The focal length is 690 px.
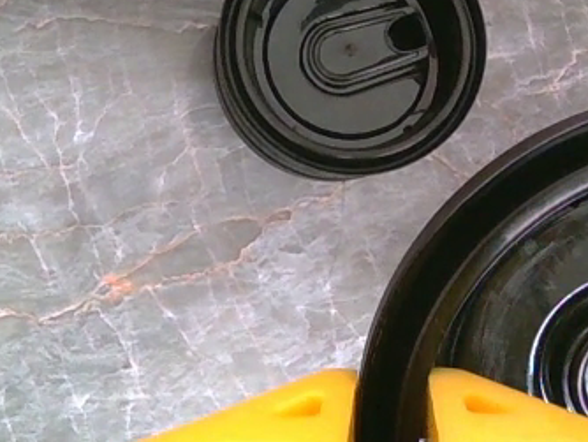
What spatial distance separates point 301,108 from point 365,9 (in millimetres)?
42

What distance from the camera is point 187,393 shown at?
0.906 feet

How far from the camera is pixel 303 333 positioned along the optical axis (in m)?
0.286

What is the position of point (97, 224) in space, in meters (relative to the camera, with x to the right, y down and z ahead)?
(-0.071, 0.001, 0.266)

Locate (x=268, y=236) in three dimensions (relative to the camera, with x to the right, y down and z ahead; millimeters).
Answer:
(-10, 6, 282)

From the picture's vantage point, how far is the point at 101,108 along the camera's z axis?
265 millimetres

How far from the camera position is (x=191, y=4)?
27.2 cm

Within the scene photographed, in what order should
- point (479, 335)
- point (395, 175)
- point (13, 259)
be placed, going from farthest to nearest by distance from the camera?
1. point (395, 175)
2. point (13, 259)
3. point (479, 335)

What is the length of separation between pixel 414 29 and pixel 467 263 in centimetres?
17.0

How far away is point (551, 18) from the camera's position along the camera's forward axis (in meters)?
0.313

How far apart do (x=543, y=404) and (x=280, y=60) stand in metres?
0.183

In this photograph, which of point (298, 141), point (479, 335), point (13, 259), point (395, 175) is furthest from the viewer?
point (395, 175)

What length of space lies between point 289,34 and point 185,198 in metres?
0.076

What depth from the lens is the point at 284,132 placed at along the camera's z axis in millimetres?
227

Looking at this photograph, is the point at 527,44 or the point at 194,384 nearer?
the point at 194,384

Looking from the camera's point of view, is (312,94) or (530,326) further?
(312,94)

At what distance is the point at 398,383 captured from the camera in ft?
0.294

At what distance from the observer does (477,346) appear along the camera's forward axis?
10.7 cm

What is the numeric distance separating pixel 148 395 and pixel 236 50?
0.133 m

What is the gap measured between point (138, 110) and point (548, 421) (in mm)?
222

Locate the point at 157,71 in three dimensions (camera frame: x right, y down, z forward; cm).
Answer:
(-5.2, -5.8, 26.9)

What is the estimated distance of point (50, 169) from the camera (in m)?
0.262

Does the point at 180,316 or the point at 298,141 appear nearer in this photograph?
the point at 298,141
